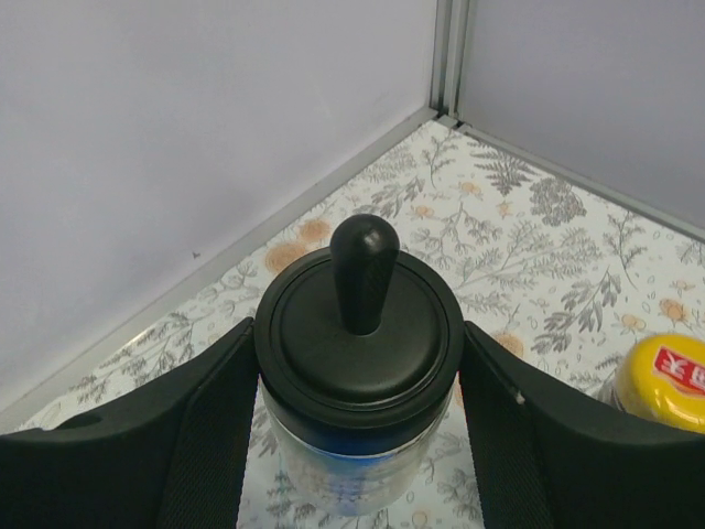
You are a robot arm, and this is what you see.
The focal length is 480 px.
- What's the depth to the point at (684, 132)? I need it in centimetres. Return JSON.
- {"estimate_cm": 44}
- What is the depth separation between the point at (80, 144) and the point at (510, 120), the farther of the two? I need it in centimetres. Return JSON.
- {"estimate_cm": 26}
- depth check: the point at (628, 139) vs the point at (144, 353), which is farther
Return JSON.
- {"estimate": "point at (628, 139)"}
